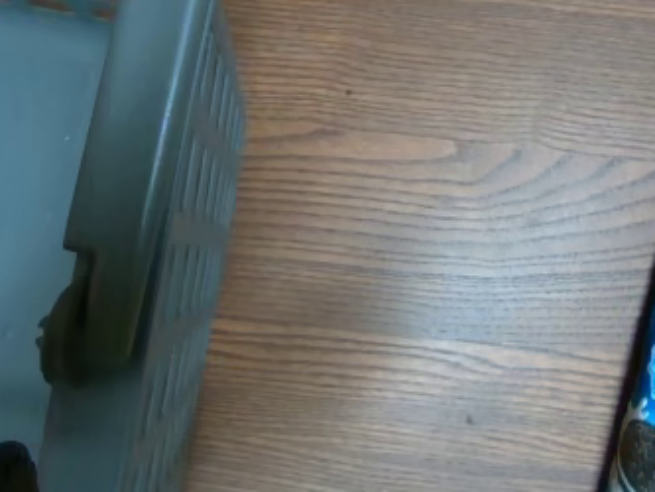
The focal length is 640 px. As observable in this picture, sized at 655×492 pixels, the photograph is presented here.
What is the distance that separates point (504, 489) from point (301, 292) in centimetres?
17.2

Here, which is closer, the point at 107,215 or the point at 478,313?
the point at 107,215

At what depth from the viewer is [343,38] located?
0.40 m

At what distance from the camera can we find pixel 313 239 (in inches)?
15.49

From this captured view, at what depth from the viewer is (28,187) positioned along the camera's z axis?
37.9 centimetres

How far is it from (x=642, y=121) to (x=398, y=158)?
0.504 feet

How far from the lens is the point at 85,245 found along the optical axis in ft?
0.38

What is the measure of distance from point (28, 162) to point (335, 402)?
229 millimetres

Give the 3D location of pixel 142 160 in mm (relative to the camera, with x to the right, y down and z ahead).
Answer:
(-33, -15, 116)

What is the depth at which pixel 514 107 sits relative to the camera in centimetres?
39.0

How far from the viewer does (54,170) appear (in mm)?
379

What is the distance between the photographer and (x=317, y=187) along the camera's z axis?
39.5 cm

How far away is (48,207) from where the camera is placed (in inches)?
14.89

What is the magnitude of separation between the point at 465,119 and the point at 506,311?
12.1 cm

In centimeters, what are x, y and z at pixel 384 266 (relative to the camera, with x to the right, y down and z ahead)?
(3.5, 1.3, 39.0)

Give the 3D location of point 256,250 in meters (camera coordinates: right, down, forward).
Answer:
(-0.043, 0.003, 0.395)

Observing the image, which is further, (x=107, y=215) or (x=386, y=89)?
(x=386, y=89)

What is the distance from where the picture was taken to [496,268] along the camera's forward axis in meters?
0.39

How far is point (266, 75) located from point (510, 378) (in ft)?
0.78

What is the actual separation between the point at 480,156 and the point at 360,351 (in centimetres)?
14.0
